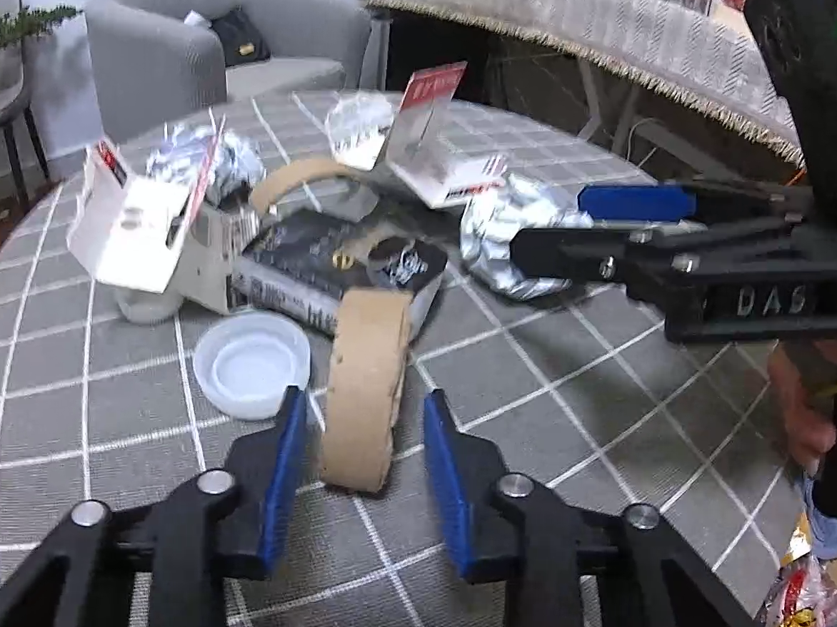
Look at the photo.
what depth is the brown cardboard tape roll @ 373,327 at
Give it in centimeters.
11.9 cm
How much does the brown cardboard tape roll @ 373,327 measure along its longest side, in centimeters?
5.8 cm
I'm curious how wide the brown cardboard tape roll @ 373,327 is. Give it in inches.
0.7 in
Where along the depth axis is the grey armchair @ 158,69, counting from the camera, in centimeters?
75.1 cm
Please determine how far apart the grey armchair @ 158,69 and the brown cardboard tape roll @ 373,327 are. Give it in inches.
35.0 in
